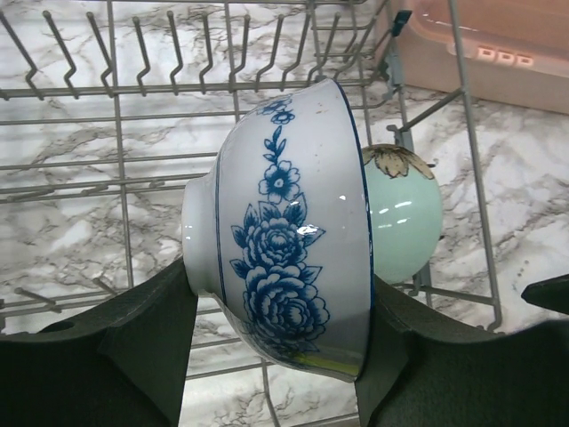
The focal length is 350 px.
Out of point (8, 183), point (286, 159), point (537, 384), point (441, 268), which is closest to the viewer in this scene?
point (537, 384)

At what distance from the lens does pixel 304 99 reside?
0.361ft

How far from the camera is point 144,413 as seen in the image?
0.293ft

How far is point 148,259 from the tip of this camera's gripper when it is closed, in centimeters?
23.3

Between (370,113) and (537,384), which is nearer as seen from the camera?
(537,384)

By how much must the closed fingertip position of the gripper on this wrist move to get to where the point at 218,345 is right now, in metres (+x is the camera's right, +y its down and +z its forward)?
(-0.062, 0.108, 0.195)

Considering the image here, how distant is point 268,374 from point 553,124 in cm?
47.1

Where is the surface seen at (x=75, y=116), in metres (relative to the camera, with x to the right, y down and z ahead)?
(-0.212, -0.102, 0.344)

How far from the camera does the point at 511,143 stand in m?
0.435

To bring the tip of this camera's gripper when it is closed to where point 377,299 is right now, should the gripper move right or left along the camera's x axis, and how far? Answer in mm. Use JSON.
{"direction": "right", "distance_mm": 32}

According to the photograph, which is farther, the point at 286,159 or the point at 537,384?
the point at 286,159

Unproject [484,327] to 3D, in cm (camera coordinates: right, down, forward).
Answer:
(22.8, 12.7, 40.0)

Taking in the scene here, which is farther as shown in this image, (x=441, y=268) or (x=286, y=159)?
(x=441, y=268)

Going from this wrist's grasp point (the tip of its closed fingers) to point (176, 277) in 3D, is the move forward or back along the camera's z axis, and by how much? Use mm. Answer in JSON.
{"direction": "back", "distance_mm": 34}

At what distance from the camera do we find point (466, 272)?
40.4 cm

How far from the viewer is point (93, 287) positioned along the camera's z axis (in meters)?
0.330

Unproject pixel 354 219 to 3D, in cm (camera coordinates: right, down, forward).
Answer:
(1.8, 0.0, 9.5)

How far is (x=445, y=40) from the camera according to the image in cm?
29.8

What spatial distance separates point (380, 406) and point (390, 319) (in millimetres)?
26

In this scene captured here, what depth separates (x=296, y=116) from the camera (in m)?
0.106

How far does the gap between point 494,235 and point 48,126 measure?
50.3cm

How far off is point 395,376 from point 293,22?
0.415 m

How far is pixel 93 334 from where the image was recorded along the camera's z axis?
67 millimetres

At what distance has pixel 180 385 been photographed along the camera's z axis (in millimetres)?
118

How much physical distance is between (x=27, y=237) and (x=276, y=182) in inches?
13.03

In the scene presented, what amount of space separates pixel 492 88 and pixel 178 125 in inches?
13.87

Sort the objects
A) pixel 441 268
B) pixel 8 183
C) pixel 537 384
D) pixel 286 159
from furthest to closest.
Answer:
1. pixel 441 268
2. pixel 8 183
3. pixel 286 159
4. pixel 537 384
